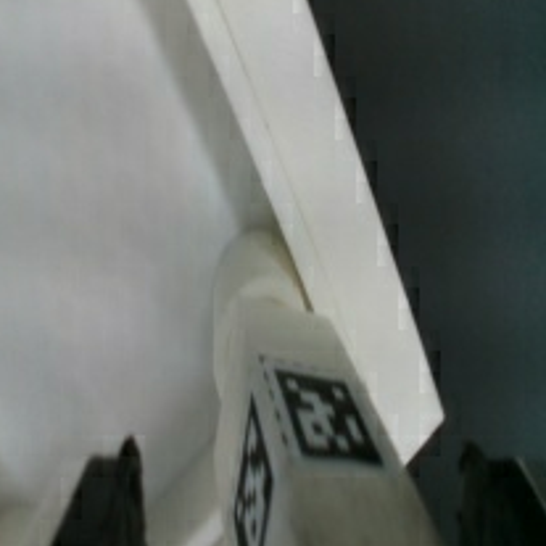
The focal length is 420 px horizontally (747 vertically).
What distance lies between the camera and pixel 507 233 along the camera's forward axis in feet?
0.568

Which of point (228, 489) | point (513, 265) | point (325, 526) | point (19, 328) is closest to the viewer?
point (325, 526)

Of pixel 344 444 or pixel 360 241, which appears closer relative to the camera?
pixel 344 444

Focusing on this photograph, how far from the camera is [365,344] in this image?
0.464 feet

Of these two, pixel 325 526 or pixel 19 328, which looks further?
pixel 19 328

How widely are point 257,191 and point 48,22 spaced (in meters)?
0.074

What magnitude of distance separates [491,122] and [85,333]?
161mm

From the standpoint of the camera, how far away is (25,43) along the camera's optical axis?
5.21 inches

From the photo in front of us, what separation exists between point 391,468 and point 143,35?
10.6 centimetres

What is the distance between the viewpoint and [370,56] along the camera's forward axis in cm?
15.0

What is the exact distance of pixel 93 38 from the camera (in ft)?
0.442

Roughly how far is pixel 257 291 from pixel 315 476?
0.056 metres

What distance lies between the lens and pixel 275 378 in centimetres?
10.1

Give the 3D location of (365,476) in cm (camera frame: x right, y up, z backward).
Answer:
(2.0, -2.5, -9.3)

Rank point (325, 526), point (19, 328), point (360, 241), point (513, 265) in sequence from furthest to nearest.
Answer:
1. point (513, 265)
2. point (19, 328)
3. point (360, 241)
4. point (325, 526)

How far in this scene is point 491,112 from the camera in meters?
0.160

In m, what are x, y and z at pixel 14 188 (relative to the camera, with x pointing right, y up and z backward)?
(-0.087, 0.016, -0.142)

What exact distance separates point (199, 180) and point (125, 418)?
63 mm

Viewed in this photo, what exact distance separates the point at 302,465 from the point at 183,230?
82 millimetres

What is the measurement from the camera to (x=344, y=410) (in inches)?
4.11

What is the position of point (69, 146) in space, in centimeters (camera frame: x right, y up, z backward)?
(-6.8, 2.4, -14.1)

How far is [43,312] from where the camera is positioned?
0.153 metres
